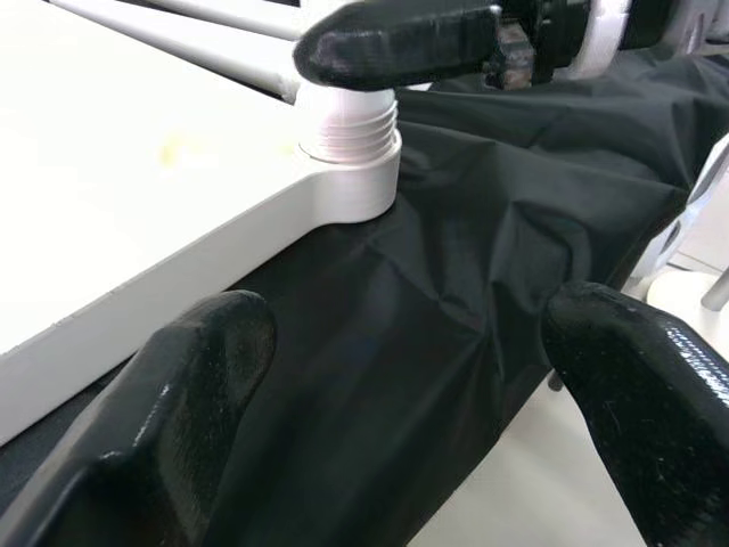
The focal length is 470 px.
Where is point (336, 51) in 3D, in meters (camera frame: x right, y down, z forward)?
(-0.010, -0.070, 0.145)

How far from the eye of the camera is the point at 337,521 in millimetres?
138

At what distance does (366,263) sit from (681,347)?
0.472ft

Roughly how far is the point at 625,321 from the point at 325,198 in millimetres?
150

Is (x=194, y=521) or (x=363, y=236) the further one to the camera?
(x=363, y=236)

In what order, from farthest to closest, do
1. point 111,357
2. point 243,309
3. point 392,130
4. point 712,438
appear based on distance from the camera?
point 392,130
point 111,357
point 243,309
point 712,438

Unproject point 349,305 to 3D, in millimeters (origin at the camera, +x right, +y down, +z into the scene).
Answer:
(-8, 13, 183)

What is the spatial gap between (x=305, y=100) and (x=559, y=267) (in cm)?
13.2

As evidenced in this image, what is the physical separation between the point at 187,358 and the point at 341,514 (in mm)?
98

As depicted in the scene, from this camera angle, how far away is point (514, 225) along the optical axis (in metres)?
0.217

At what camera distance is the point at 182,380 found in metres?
0.063

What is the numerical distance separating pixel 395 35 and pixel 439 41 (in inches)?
0.58

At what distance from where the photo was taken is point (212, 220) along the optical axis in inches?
6.01

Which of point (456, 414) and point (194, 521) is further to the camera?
point (456, 414)

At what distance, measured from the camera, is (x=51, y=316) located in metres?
0.121

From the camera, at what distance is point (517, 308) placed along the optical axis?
19.4cm

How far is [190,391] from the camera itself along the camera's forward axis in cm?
6.4

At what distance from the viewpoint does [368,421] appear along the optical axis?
0.155 meters

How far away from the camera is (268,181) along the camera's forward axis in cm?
17.7

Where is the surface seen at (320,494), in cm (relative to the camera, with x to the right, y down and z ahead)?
(-1.4, 6.6, 13.8)

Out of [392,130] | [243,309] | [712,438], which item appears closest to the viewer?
[712,438]

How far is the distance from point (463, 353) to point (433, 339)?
0.014m

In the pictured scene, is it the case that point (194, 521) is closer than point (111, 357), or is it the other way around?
point (194, 521)
